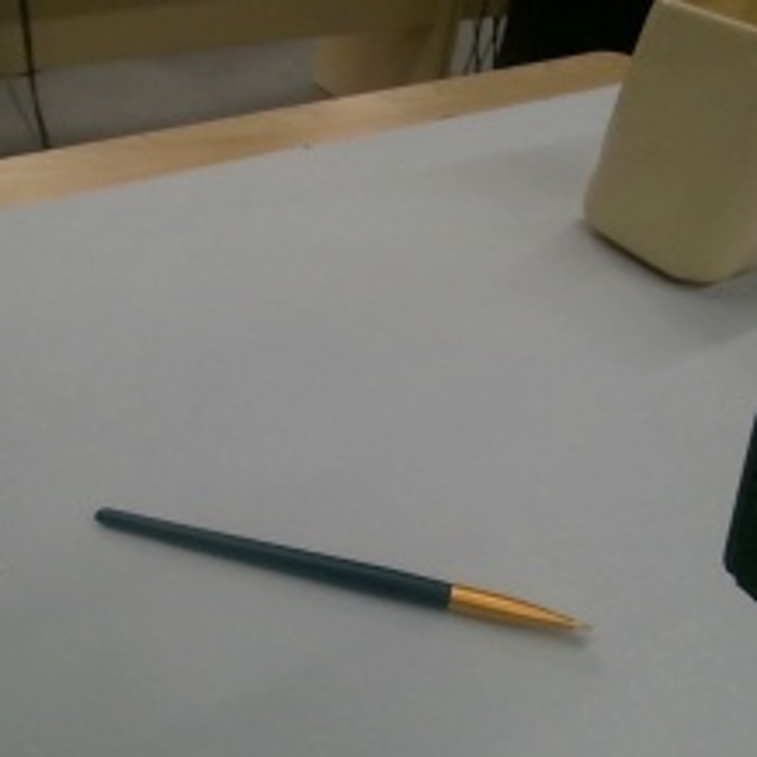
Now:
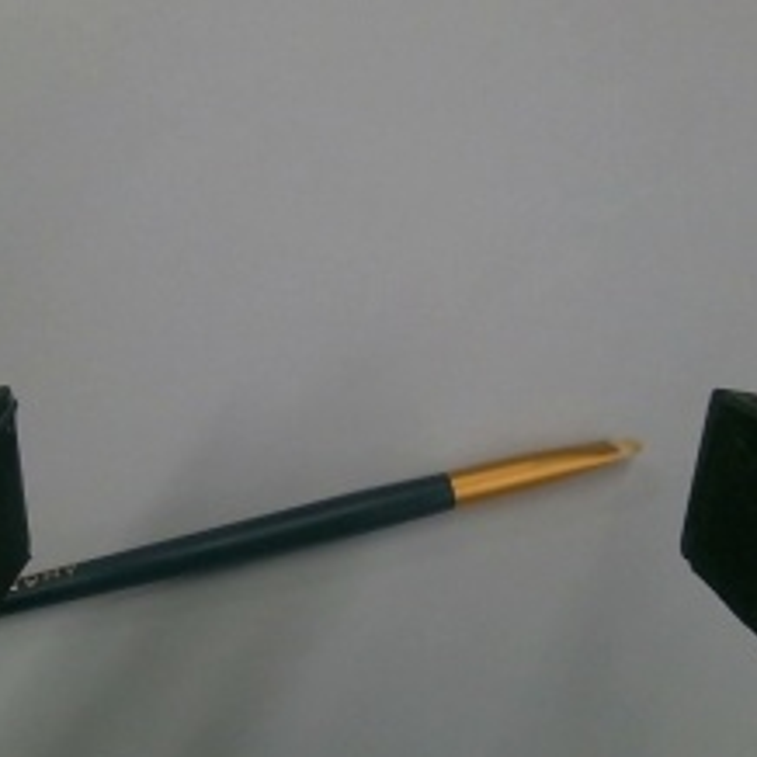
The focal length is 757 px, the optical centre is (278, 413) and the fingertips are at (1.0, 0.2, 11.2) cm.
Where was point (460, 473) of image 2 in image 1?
[456, 587]
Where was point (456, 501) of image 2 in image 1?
[449, 604]
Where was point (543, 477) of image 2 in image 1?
[522, 615]
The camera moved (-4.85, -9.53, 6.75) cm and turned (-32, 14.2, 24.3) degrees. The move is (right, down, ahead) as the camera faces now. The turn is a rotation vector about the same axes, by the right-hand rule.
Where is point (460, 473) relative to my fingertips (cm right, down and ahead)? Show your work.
Match in image 1: (456, 587)
Lens distortion: small
With the camera's turn undone = (456, 587) rotated by (32, -14.2, -24.3) degrees = (234, 112)
Parallax in y = 112 - 473 = -361 px
Pixels from centre = 112 - 413 = -301 px
Depth = (focal length * move down - pixels from centre * move ahead) / parallax = (757 * (-9.53) - (-301) * 6.75) / (-361) = (-7214.21 - (-2031.75)) / (-361) = -5182.46 / (-361) = 14.4 cm
Right of the camera = (x - centre x) * depth / focal length = (460 - 278) * 14.4 / 757 = 3.5 cm
Down from the camera = (y - centre y) * depth / focal length = (473 - 413) * 14.4 / 757 = 1.1 cm
From the fingertips = (right, down, depth) - fingertips = (3.5, 1.1, 14.4) - (1.0, 0.2, 11.2) = (2.5, 0.9, 3.2) cm
If I closed now, would that point be between the fingertips? no
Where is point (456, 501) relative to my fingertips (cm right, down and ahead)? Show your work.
Match in image 1: (449, 604)
Lens distortion: small
With the camera's turn undone = (449, 604) rotated by (32, -14.2, -24.3) degrees = (234, 132)
Parallax in y = 132 - 501 = -369 px
Pixels from centre = 132 - 413 = -281 px
Depth = (focal length * move down - pixels from centre * move ahead) / parallax = (757 * (-9.53) - (-281) * 6.75) / (-369) = (-7214.21 - (-1896.75)) / (-369) = -5317.46 / (-369) = 14.4 cm
Right of the camera = (x - centre x) * depth / focal length = (456 - 278) * 14.4 / 757 = 3.4 cm
Down from the camera = (y - centre y) * depth / focal length = (501 - 413) * 14.4 / 757 = 1.7 cm
From the fingertips = (right, down, depth) - fingertips = (3.4, 1.7, 14.4) - (1.0, 0.2, 11.2) = (2.4, 1.5, 3.2) cm
If I closed now, would that point be between the fingertips? no
